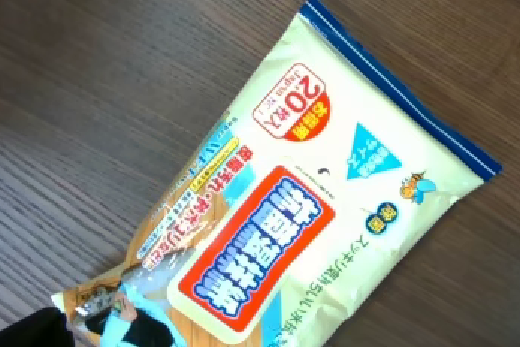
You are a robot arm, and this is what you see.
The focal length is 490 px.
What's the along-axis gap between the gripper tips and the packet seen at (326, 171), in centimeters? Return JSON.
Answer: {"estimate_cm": 15.9}
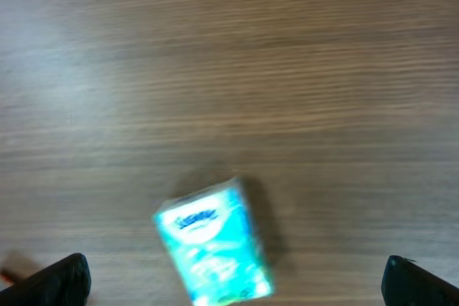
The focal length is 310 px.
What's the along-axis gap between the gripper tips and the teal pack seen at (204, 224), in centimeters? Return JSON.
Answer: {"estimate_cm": 7.4}
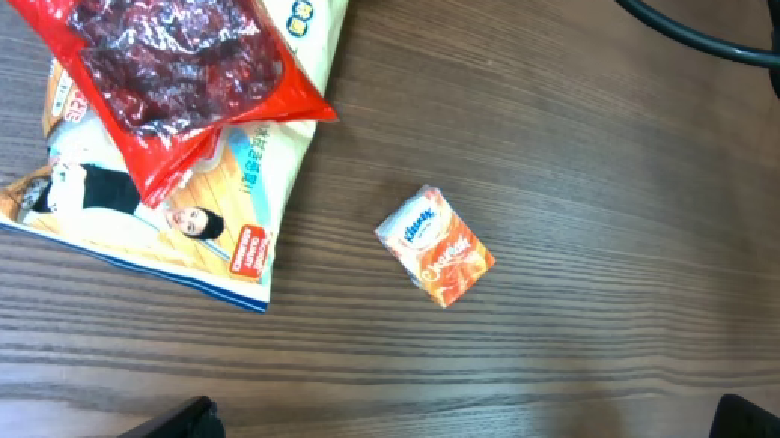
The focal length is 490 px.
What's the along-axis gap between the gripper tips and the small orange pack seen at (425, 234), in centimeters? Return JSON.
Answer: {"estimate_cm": 22.8}
